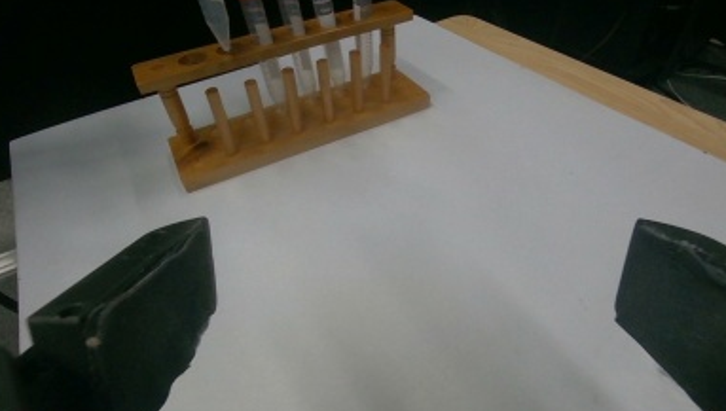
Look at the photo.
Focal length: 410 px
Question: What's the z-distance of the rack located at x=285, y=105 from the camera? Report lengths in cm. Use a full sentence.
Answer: In camera coordinates, the rack located at x=285, y=105 has a depth of 38.4 centimeters.

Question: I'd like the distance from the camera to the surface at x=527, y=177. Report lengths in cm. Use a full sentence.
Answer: The depth of the surface at x=527, y=177 is 33.1 centimeters.

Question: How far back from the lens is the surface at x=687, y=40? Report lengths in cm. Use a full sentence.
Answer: The distance between the lens and the surface at x=687, y=40 is 140.4 centimeters.

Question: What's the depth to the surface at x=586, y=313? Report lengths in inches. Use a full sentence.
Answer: The surface at x=586, y=313 is at a depth of 9.5 inches.

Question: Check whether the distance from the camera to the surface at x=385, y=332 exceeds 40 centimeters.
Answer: no

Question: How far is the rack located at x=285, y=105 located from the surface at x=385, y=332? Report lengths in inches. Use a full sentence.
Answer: The surface at x=385, y=332 lies at a distance from the rack located at x=285, y=105 of about 9.3 inches.

